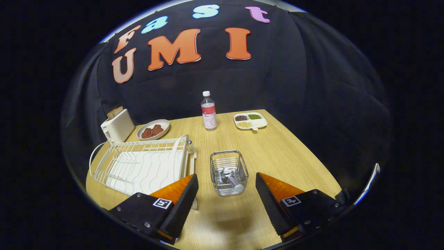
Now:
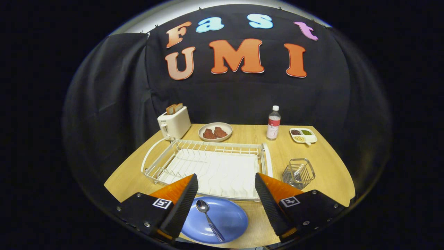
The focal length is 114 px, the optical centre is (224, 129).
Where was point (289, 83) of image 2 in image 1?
[231, 67]
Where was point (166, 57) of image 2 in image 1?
[113, 63]
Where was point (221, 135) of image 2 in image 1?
[157, 132]
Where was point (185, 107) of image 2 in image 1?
[125, 110]
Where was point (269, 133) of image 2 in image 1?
[205, 122]
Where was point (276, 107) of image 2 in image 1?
[207, 93]
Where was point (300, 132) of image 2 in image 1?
[247, 117]
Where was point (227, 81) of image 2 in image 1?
[164, 76]
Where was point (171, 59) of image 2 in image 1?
[116, 64]
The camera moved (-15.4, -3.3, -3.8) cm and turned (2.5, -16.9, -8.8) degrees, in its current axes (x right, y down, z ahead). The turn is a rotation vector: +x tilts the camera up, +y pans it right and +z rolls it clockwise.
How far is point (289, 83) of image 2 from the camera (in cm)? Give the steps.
In image 1: (231, 67)
Lens distortion: too large to triangulate
Estimated depth ≈ 59.1 cm
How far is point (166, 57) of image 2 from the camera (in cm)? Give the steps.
In image 1: (113, 63)
Lens distortion: too large to triangulate
Estimated depth ≈ 61.3 cm
